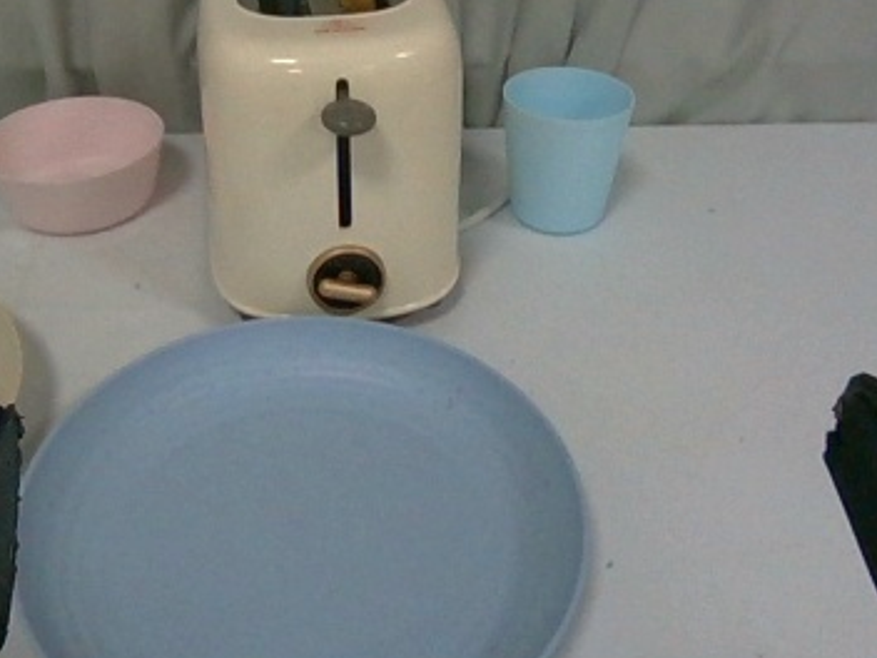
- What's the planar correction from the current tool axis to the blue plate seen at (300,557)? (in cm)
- Left by 1.1 cm / down by 25.7 cm.
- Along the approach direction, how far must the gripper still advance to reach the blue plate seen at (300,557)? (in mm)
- 194 mm.
